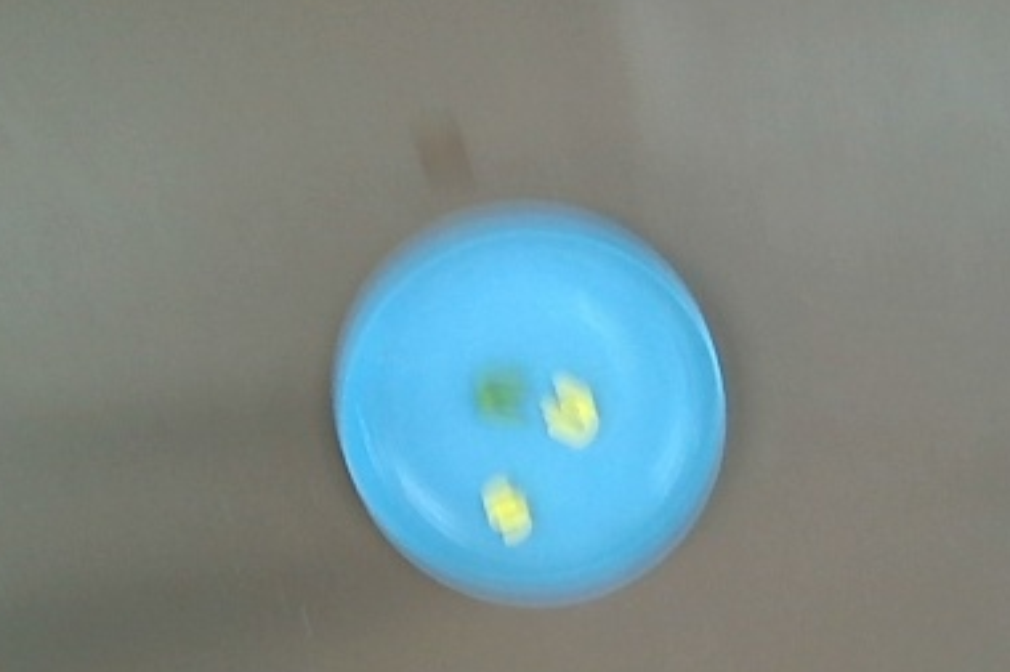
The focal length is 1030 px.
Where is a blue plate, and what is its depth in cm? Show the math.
Position in the image: (527, 365)
Edges: (336, 405), (724, 405)
Span in pixels = 724 - 336 = 388 px
Actual span ≈ 20.1 cm
Distance = focal length * actual span / span in pixels = 1030 * 20.1 / 388 = 53.4 cm
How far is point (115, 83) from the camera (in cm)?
51.6
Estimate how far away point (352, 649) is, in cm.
57.6
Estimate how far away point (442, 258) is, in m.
0.527
